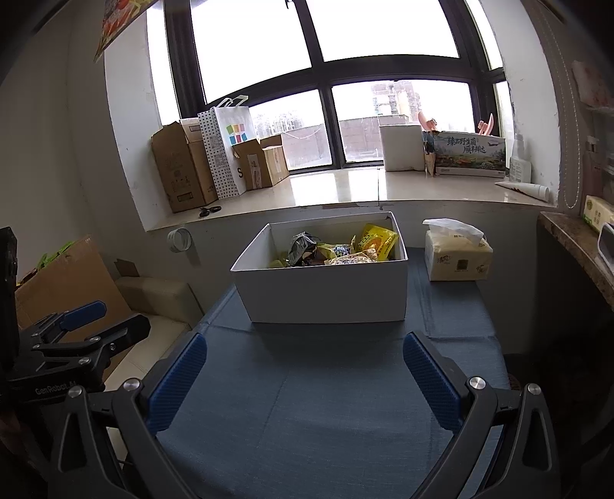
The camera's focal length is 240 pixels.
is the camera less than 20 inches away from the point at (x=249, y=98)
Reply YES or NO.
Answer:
NO
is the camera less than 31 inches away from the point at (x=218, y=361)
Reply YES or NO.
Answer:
YES
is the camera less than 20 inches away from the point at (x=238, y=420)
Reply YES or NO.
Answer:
YES
